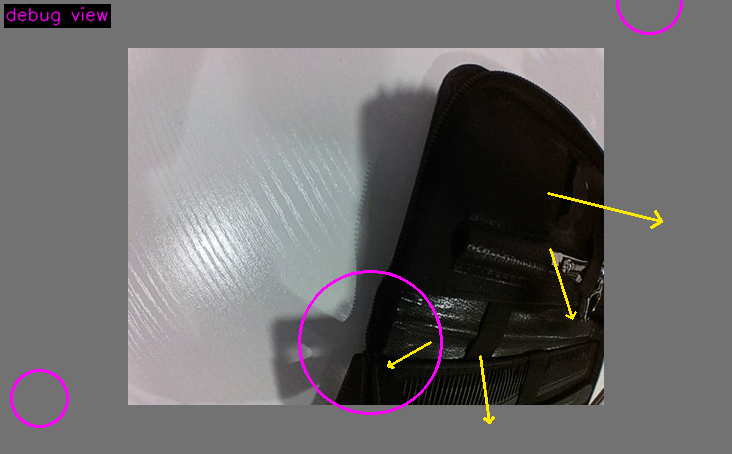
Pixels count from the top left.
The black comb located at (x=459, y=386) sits 3.8 inches from the camera.
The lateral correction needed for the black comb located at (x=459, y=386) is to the right.
